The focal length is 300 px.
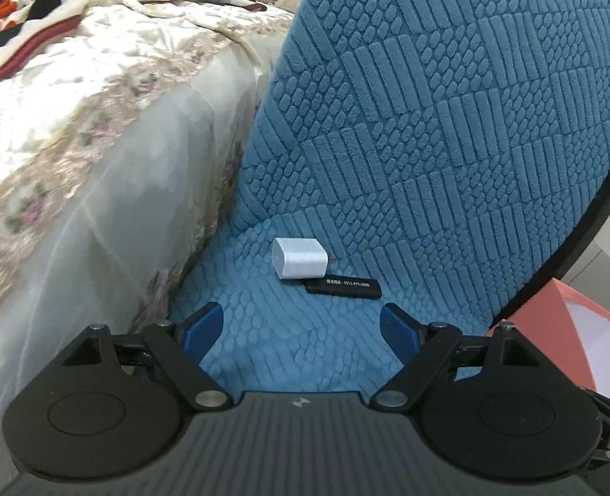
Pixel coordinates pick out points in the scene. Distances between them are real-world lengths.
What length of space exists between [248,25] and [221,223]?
0.271 metres

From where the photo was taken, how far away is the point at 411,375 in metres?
0.070

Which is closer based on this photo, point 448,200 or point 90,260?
point 90,260

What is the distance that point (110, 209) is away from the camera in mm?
119

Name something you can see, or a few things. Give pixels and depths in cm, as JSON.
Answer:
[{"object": "white charger plug", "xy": [300, 259], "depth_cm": 27.2}, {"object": "blue quilted chair seat", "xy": [303, 348], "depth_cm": 24.9}, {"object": "cream quilt", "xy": [77, 143], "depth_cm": 10.1}]

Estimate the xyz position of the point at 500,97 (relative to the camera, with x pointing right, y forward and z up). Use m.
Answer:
(0.171, 0.199, 0.129)

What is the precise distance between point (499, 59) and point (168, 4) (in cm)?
47.7

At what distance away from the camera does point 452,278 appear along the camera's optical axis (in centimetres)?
32.0

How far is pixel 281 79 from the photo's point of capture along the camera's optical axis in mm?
222

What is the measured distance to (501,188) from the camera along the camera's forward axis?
0.250m

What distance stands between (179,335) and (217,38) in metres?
0.284

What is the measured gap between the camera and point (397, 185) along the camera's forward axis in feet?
0.888

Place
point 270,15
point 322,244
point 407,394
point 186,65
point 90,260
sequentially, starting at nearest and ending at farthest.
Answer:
point 407,394, point 90,260, point 186,65, point 322,244, point 270,15

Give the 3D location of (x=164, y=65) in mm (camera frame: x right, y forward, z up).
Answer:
(-101, 172, 130)

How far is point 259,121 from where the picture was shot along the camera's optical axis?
24.8 cm

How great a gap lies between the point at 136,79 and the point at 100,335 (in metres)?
0.147

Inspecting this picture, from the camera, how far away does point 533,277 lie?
29.6 cm

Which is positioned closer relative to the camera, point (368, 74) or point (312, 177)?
point (368, 74)
